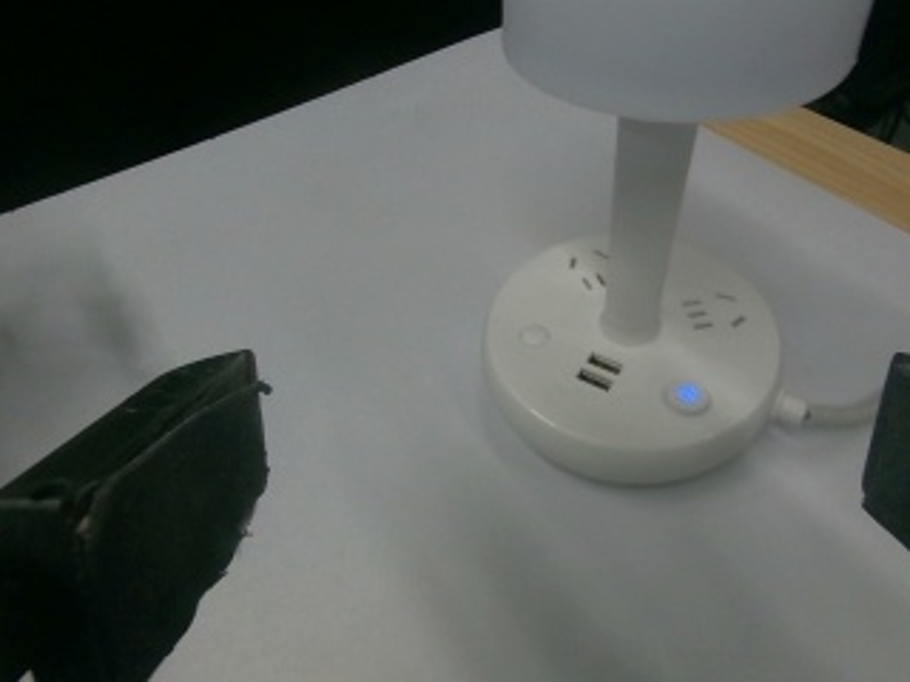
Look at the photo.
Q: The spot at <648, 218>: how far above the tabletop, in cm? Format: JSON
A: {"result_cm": 8.9}
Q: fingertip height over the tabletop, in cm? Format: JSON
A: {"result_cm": 12.6}
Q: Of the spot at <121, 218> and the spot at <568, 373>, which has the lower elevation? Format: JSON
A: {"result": "spot at <121, 218>"}
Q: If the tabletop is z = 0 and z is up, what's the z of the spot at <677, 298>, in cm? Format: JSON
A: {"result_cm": 3.0}
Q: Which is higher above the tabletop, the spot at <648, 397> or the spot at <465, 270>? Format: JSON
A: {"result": "spot at <648, 397>"}
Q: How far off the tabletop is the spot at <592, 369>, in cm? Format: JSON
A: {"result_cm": 3.0}
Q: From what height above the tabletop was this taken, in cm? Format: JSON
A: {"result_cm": 21.6}
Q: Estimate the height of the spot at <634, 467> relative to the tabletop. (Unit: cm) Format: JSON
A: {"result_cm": 2.1}
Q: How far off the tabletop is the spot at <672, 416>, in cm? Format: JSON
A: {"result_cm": 3.0}
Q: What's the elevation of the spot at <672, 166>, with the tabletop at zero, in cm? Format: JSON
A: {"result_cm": 10.8}
